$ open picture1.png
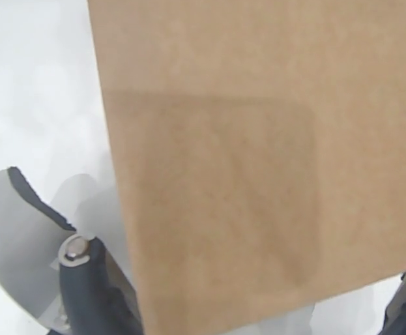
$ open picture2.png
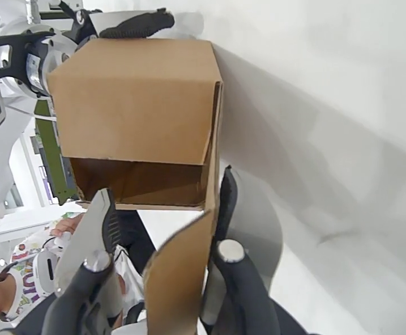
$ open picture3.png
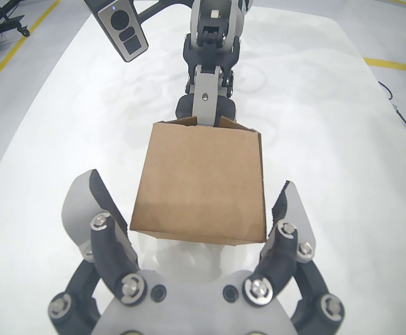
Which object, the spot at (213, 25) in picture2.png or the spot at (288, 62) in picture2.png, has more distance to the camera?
the spot at (213, 25) in picture2.png
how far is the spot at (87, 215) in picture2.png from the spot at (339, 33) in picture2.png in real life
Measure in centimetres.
12 cm
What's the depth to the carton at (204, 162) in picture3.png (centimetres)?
11 cm
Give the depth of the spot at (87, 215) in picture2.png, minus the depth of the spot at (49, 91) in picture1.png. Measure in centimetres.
-3 cm
